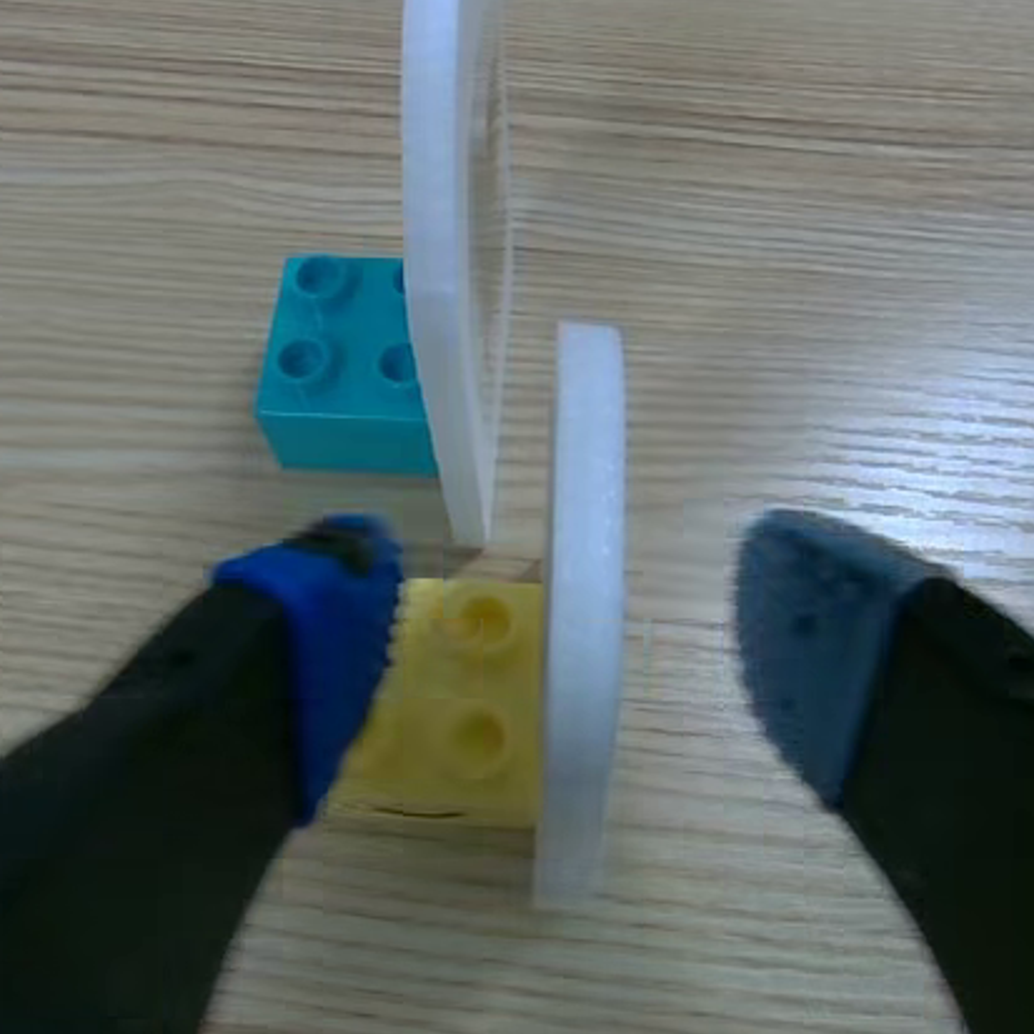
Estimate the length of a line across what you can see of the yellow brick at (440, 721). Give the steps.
Physical span ≈ 3.2 cm
Edge pixels: (434, 819), (451, 579)
Apparent span = sqrt((451 - 434)^2 + (819 - 579)^2) = 241 px
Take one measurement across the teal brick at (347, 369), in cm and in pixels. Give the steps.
Physical span ≈ 3.5 cm
Edge pixels: (344, 471), (352, 259)
Apparent span = sqrt((352 - 344)^2 + (471 - 259)^2) = 212 px
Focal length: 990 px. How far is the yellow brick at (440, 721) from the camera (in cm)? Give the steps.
Depth = focal length * physical span / apparent span = 990 * 3.2 / 241 = 13.1 cm
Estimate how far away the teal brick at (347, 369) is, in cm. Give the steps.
Depth = focal length * physical span / apparent span = 990 * 3.5 / 212 = 16.3 cm
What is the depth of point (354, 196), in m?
0.201
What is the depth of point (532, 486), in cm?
17.3
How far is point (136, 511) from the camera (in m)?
0.171
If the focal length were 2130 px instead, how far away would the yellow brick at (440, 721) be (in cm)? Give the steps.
Depth = focal length * physical span / apparent span = 2130 * 3.2 / 241 = 28.3 cm
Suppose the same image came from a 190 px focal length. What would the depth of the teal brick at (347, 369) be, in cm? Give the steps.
Depth = focal length * physical span / apparent span = 190 * 3.5 / 212 = 3.1 cm
